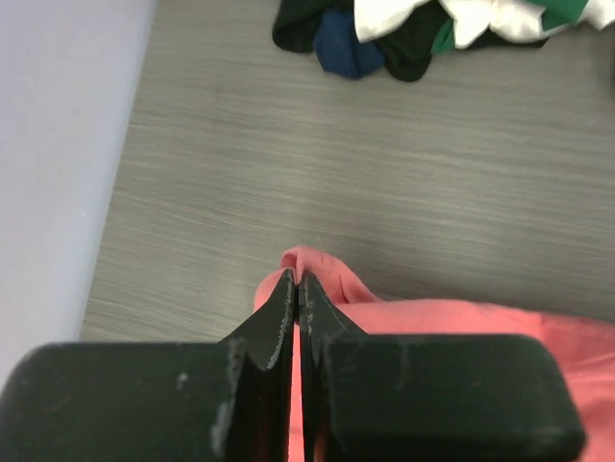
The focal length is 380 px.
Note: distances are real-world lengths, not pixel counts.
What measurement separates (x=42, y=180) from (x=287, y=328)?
43.9cm

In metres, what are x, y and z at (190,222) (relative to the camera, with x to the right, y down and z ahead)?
(-0.139, -0.010, 0.458)

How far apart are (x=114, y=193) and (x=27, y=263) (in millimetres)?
124

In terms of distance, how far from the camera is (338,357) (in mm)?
35

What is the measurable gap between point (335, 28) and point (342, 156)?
12.7cm

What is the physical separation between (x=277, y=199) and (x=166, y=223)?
0.143 metres

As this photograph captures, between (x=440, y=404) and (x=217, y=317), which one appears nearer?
(x=440, y=404)

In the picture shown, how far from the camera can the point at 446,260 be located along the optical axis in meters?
0.394

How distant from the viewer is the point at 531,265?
0.376 m

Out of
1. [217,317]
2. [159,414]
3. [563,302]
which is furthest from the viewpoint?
[217,317]

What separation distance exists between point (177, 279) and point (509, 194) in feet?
1.243

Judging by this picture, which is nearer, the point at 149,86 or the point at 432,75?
the point at 432,75

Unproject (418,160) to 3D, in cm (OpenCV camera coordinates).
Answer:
(11.8, -7.5, 40.8)

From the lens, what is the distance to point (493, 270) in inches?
15.10

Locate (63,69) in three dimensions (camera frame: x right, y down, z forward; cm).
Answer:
(-26.5, -17.5, 41.4)

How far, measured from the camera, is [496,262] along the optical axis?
15.10 inches

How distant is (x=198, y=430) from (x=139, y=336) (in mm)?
487

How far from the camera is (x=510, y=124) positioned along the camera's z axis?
0.392 meters

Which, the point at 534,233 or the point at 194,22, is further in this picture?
the point at 194,22

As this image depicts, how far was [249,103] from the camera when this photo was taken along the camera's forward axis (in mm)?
456

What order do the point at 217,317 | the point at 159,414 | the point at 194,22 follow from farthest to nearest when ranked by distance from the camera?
the point at 194,22 → the point at 217,317 → the point at 159,414

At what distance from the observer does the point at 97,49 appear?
17.67 inches

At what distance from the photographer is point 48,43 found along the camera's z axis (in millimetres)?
392
